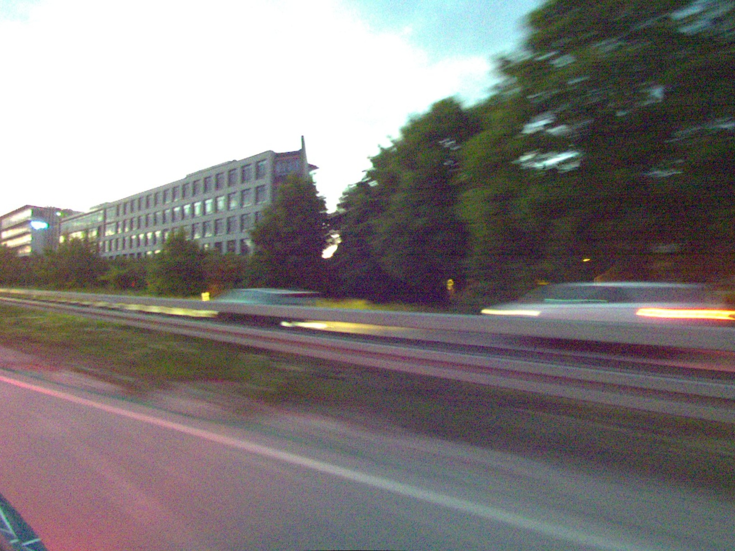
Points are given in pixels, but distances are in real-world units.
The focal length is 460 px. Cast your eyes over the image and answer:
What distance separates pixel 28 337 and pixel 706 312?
15.5m

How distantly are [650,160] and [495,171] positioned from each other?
198 inches

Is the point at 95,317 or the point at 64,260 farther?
the point at 64,260

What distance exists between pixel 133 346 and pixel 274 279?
3409cm

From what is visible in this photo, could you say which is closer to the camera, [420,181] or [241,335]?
[241,335]

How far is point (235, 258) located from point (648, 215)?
4487 cm

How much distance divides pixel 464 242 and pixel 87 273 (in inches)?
2539

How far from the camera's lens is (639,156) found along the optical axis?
47.7ft

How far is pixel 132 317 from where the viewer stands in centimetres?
1192

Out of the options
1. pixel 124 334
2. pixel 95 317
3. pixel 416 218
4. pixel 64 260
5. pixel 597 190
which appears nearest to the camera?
pixel 124 334

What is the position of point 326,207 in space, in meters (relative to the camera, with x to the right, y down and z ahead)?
(-3.53, -5.68, 39.05)

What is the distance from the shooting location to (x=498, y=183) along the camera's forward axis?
60.0 ft

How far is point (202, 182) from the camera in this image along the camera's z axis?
7157 centimetres

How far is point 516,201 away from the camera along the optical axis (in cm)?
1653

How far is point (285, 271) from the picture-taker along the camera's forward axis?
127 ft

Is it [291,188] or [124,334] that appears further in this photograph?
[291,188]

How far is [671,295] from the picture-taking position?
9.57 meters

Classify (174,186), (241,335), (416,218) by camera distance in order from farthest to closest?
(174,186)
(416,218)
(241,335)

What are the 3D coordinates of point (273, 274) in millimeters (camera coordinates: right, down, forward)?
(-8879, -64, 42964)

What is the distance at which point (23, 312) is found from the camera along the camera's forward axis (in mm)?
18407

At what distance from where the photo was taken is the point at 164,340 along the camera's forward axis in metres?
9.37

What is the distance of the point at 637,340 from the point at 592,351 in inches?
251

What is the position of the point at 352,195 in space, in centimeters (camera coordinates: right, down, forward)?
(-122, -609, 3593)
